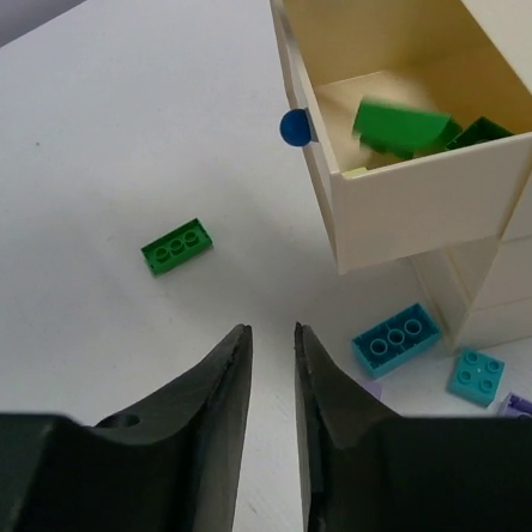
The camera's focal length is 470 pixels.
[request] Suppose the robot picks up the green lego near <189, 240>, then the blue knob. Which way does its hand move between the picks, right or left?
[reply] Right
[request] Which way, left or right in the camera's view, would the green lego near <189, 240> move if kicked on the side turned toward the blue knob?
[reply] Left
[request] Suppose a lens blur is added that grows stronger with distance from the camera. Which of the green lego near <189, 240> or the blue knob would be more blurred?
[reply] The green lego
